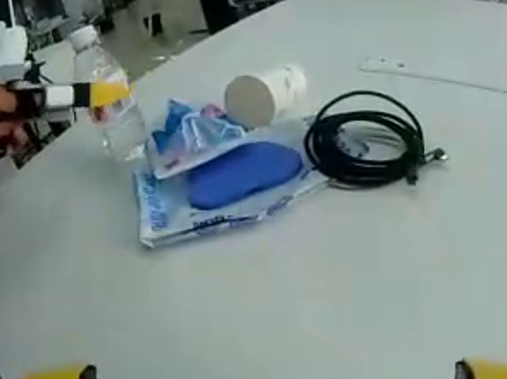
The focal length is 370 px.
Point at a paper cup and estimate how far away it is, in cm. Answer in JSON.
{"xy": [256, 100], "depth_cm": 37.8}
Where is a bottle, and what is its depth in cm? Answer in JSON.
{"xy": [121, 123], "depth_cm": 39.6}
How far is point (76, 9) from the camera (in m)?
4.419
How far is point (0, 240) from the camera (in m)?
0.374
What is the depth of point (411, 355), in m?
0.191
